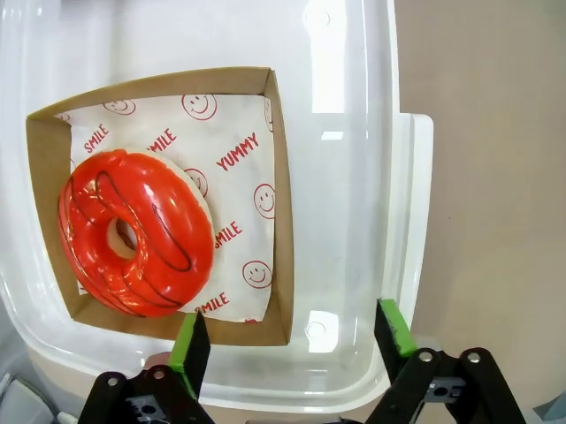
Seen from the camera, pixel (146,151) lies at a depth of 144 millimetres.
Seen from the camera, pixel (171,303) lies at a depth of 152 millimetres.
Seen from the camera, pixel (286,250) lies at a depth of 158 millimetres.
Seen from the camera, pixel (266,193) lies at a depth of 161 millimetres.
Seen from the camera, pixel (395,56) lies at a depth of 124 millimetres.
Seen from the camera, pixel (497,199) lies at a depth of 159 millimetres.
